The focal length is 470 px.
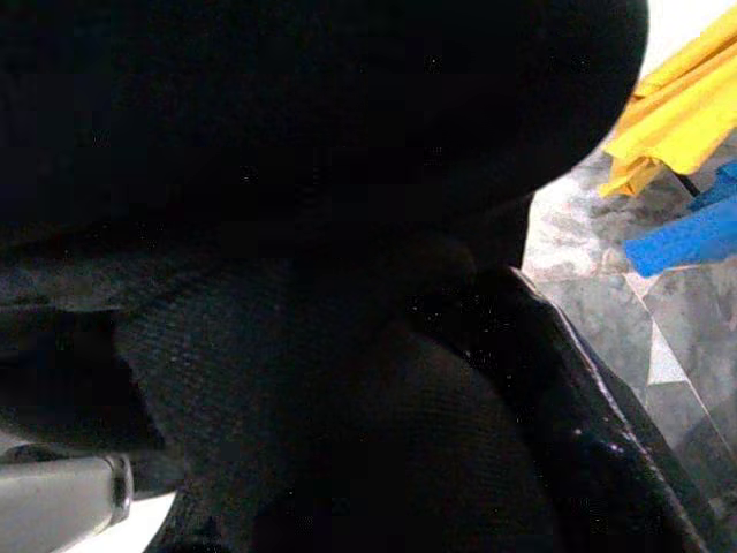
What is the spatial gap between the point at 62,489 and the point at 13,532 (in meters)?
0.04

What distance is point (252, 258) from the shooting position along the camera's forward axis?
5.3 centimetres

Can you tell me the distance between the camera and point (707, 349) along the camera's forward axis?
0.91 meters

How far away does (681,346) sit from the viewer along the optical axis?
902 mm

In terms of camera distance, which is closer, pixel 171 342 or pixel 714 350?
pixel 171 342

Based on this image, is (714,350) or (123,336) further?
(714,350)

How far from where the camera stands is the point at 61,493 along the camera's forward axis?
322mm

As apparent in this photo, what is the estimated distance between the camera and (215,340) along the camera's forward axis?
2.06 inches

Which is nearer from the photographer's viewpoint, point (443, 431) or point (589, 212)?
point (443, 431)

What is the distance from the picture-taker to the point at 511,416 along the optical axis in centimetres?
6.1

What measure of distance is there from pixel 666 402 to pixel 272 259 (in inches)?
39.83

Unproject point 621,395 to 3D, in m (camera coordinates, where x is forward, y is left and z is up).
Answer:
(0.060, -0.032, -0.016)

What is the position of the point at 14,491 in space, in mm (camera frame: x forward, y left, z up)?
(284, 223, -137)

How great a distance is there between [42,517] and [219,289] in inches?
14.13

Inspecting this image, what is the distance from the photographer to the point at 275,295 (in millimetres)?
52

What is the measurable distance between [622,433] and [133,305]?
0.06 metres

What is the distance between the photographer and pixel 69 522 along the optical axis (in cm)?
32.5

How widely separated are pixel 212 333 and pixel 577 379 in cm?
4.5

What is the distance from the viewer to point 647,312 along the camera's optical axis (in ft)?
2.99

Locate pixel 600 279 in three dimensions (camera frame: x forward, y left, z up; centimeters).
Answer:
(91.5, -45.4, -1.6)
